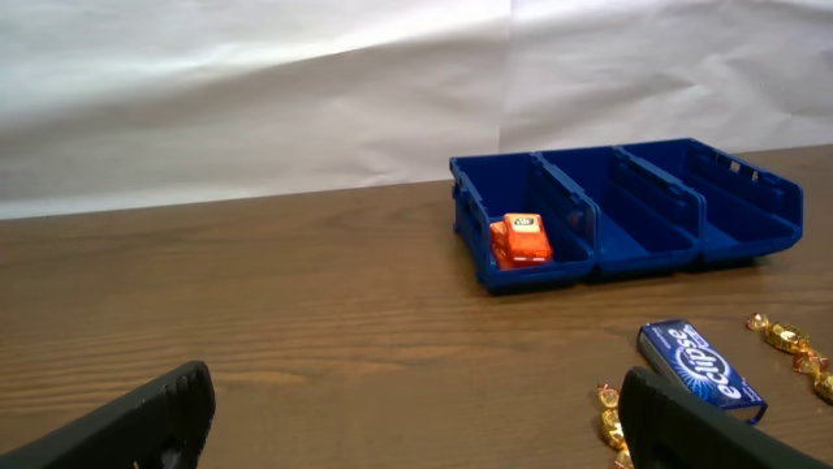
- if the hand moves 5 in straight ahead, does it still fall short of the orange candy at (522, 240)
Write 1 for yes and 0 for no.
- 1
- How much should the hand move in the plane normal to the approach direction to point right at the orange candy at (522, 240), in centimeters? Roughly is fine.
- right 9 cm; down 10 cm
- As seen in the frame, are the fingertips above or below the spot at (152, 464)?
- above
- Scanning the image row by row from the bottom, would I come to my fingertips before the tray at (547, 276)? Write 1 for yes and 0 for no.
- 1
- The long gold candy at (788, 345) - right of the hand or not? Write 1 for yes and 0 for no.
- 1
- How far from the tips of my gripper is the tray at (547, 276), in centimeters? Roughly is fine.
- 31 cm
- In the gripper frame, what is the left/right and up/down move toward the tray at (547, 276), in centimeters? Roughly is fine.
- right 11 cm; down 13 cm
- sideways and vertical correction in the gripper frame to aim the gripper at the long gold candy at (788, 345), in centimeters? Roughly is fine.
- right 28 cm; down 14 cm
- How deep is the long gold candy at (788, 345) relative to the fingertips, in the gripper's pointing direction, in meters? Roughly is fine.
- 0.19 m
